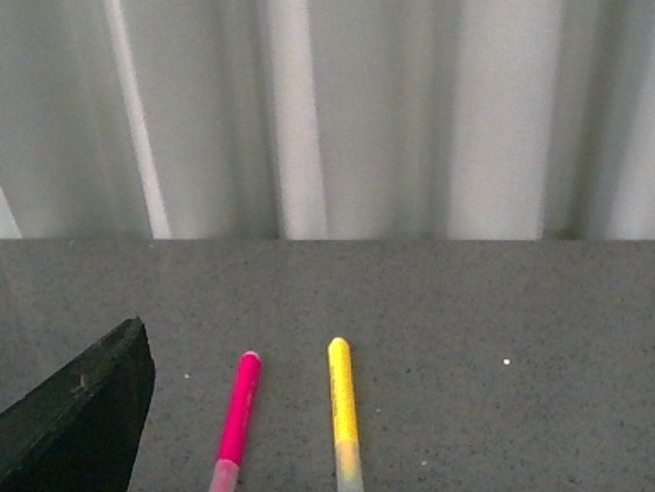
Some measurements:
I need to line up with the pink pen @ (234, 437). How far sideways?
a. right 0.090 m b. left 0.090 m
b
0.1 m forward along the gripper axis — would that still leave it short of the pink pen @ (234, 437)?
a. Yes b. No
a
